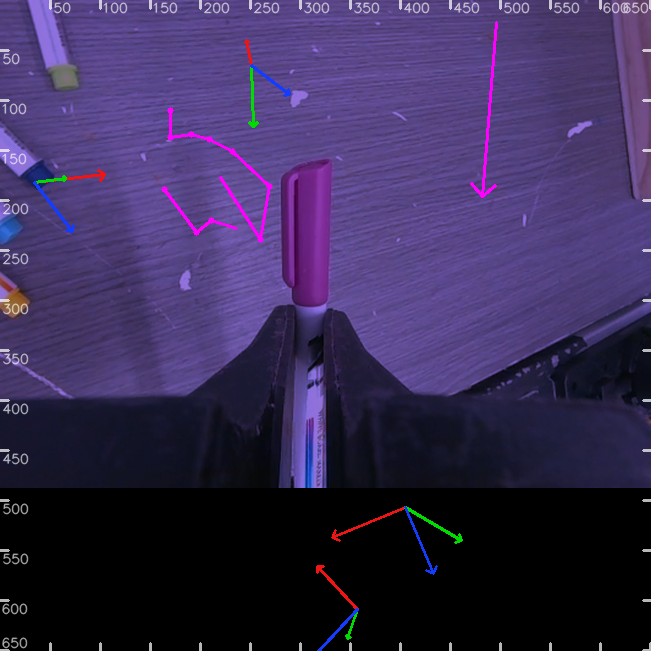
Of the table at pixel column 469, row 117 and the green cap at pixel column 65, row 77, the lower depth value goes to the green cap.
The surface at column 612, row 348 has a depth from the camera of 38 cm.
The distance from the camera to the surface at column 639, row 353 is 38 cm.
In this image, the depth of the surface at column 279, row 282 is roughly 24 cm.
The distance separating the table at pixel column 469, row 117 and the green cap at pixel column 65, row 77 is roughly 23 cm.
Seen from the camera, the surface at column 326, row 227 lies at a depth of 14 cm.
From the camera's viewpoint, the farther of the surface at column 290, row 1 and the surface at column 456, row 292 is the surface at column 456, row 292.
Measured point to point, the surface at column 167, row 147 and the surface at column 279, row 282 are 8 cm apart.
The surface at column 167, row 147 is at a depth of 21 cm.
